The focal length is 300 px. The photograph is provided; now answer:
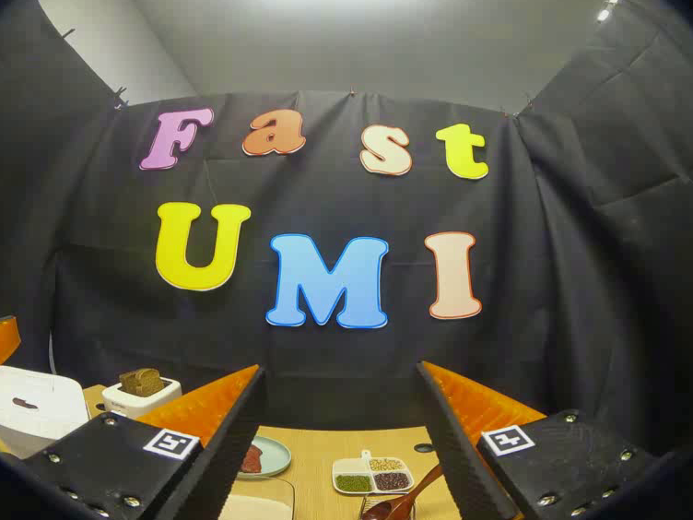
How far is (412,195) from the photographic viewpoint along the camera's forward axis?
0.941 meters

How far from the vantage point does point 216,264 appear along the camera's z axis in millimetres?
837

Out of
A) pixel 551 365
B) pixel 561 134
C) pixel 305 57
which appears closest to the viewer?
pixel 551 365

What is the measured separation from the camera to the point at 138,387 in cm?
46.9

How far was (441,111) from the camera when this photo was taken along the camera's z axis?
107.7cm

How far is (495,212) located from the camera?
933 mm

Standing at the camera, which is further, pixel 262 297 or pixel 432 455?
pixel 262 297

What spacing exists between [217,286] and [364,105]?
0.933m

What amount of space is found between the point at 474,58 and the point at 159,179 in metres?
2.016

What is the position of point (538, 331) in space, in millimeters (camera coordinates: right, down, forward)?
(600, 263, 761)

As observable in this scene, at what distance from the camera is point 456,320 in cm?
84.7

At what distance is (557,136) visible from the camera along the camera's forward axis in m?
0.836

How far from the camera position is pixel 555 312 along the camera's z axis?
739mm

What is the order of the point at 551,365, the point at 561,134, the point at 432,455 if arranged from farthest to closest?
the point at 561,134
the point at 551,365
the point at 432,455

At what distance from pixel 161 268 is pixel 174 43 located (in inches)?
82.59

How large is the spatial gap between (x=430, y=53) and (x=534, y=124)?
40.80 inches

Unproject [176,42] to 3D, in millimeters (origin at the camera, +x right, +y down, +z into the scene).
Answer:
(-1290, -1849, 1358)

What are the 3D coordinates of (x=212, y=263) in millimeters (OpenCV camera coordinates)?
(-407, 16, 837)

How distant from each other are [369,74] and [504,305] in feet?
6.282

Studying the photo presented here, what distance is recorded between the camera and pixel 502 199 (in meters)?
0.946

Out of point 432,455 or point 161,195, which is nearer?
point 432,455

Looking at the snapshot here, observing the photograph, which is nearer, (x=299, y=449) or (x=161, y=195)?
(x=299, y=449)

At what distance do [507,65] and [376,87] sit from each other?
100.7 centimetres
